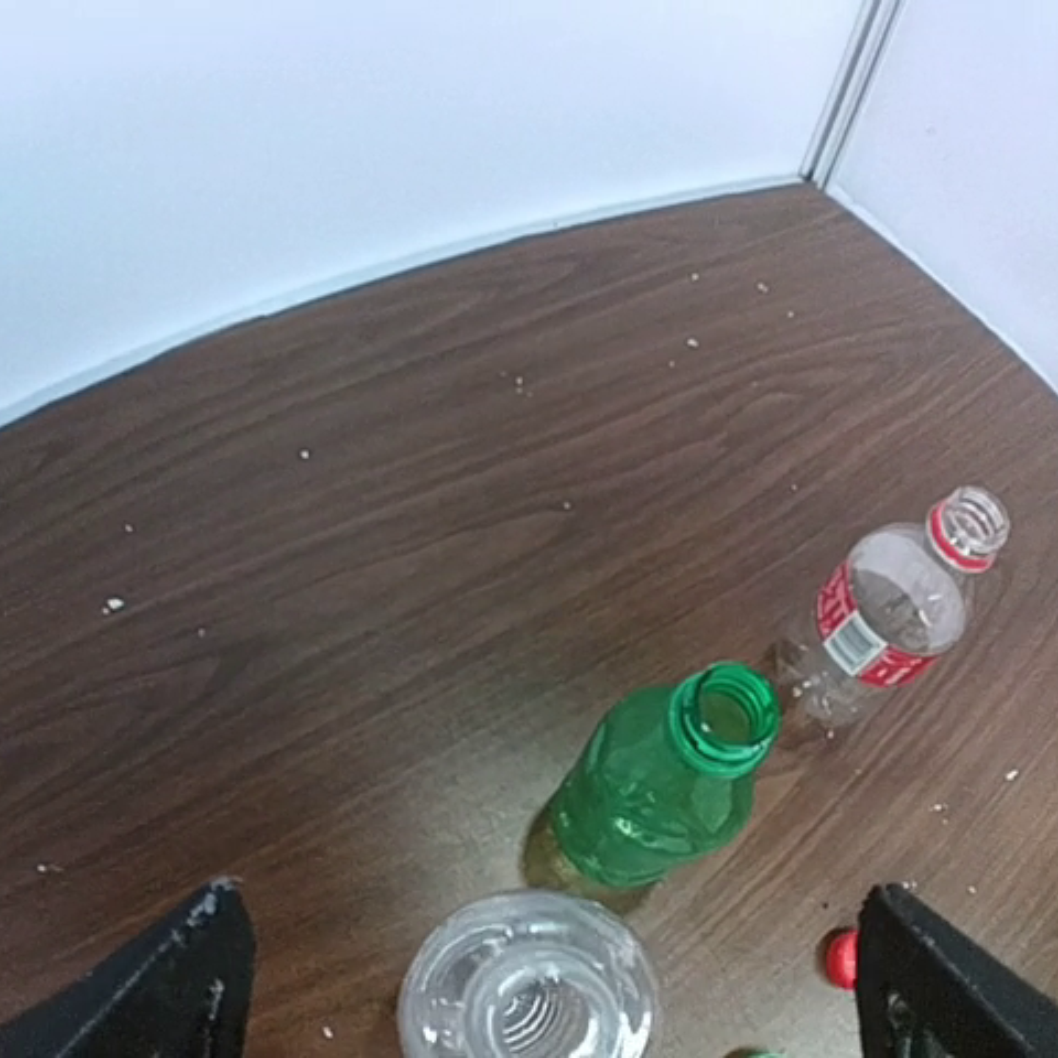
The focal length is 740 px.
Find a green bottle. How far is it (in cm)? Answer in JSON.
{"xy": [655, 794], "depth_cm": 21.4}
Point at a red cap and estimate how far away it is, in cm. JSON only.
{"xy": [838, 964], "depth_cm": 28.9}
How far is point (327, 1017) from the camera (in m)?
0.260
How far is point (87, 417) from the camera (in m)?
0.409
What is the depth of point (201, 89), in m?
0.348
